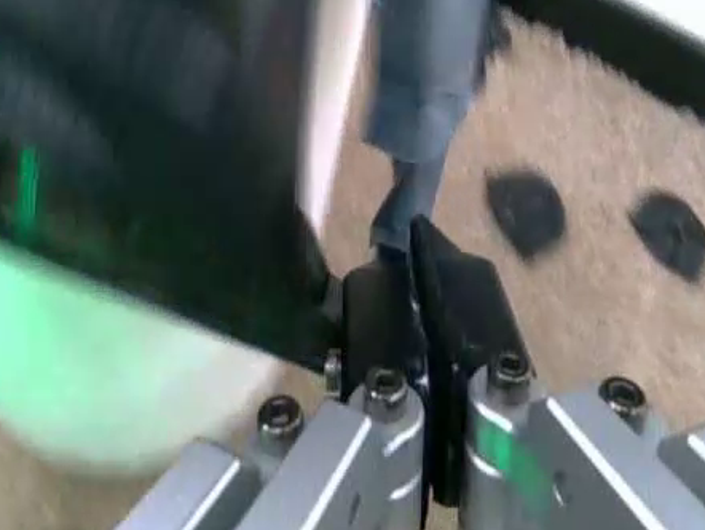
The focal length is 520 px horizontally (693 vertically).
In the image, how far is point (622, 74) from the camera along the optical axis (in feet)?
1.561

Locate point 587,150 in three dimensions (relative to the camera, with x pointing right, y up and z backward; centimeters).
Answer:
(19.7, 7.2, -43.2)

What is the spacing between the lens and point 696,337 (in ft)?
1.231

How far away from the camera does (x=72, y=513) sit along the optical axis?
0.268 metres

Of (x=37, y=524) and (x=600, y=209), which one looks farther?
(x=600, y=209)

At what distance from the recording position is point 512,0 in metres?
0.483

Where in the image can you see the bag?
(415, 96)

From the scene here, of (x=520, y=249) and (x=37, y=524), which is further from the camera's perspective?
(x=520, y=249)

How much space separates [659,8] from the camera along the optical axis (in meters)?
0.441

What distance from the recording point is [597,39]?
471 mm

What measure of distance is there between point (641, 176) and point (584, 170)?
0.053 metres

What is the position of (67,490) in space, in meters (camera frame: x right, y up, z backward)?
(-0.149, -0.088, -0.272)

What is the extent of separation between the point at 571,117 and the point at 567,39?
0.075 meters

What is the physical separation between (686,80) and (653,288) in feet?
0.567

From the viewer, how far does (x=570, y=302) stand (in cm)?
37.0

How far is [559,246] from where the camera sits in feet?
1.273

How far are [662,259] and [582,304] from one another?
84mm
